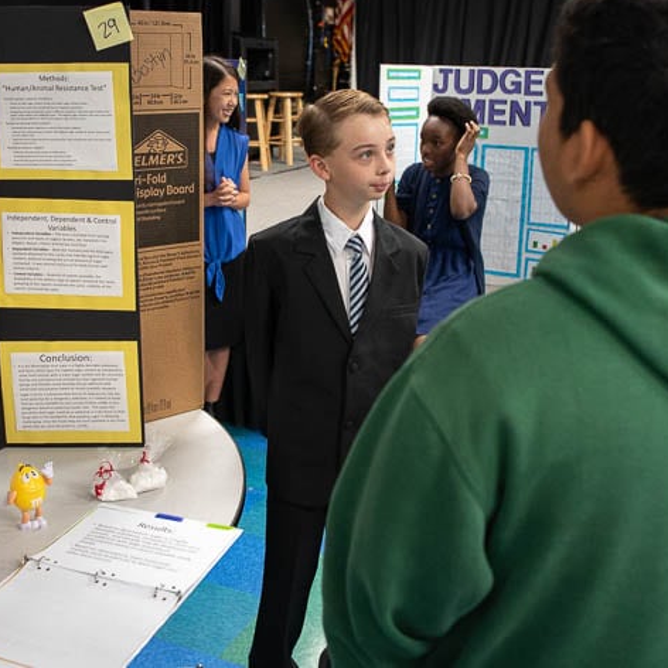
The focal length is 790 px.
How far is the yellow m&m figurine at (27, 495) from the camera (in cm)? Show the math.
Endpoints: (33, 465), (23, 528)
True size ≈ 9.8 cm
Apparent size = √((33 − 23)² + (528 − 465)²) = 64 px
Distance = focal length × true size / apparent size = 790 × 9.8 / 64 = 121.0 cm
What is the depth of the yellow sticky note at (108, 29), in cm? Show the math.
Endpoints: (102, 5), (114, 47)
True size ≈ 7.2 cm
Apparent size = √((114 − 102)² + (47 − 5)²) = 44 px
Distance = focal length × true size / apparent size = 790 × 7.2 / 44 = 129.3 cm
